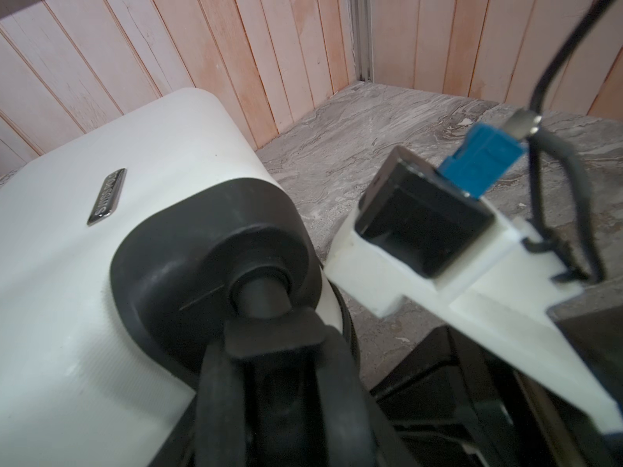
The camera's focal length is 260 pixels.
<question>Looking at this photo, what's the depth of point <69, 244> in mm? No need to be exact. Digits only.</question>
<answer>113</answer>
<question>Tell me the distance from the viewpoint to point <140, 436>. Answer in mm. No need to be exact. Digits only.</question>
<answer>85</answer>
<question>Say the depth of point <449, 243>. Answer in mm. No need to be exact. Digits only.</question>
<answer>80</answer>
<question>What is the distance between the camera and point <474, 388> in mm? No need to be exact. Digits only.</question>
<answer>101</answer>
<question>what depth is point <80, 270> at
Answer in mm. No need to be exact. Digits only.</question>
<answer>99</answer>
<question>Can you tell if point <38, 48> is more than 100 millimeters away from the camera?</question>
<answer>yes</answer>
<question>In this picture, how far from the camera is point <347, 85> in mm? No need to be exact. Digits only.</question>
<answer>691</answer>
